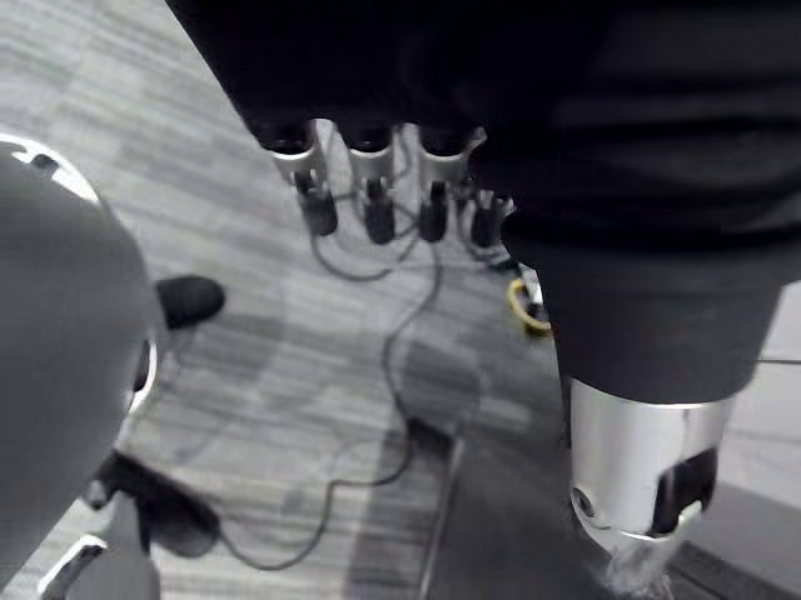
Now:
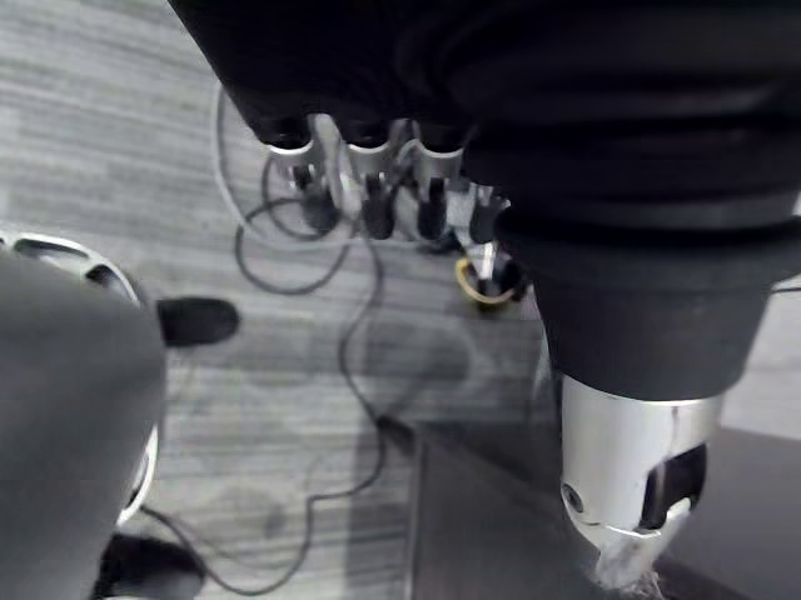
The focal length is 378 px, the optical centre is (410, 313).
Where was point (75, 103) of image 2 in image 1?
[197, 76]
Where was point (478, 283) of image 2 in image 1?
[530, 306]
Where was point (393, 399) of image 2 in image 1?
[428, 403]
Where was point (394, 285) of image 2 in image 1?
[448, 294]
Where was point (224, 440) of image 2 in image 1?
[264, 408]
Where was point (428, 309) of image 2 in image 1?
[476, 322]
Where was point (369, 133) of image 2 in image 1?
on the gripper
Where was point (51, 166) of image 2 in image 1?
[165, 128]
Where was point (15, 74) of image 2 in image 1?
[149, 40]
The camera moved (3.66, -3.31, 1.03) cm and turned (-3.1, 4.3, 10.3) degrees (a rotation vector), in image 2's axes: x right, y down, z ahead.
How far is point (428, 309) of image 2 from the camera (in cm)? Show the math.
Match in image 1: (476, 322)
Lens distortion: small
Corrected for the turn = (476, 322) rotated by (3.1, -4.3, -10.3) degrees = (446, 292)
Parallax in x = 446 - 428 = 18 px
Pixels from centre = 446 - 410 = 36 px
Depth = (focal length · move right - pixels from centre · move ahead) / parallax = (378 · 3.66 - 36 · 1.03) / 18 = (1383.48 - 37.08) / 18 = 1346.4 / 18 = 74.8 cm
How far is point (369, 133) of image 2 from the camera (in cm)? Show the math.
Match in image 1: it moves with the camera, so can't triangulate
Depth ≈ 11.6 cm
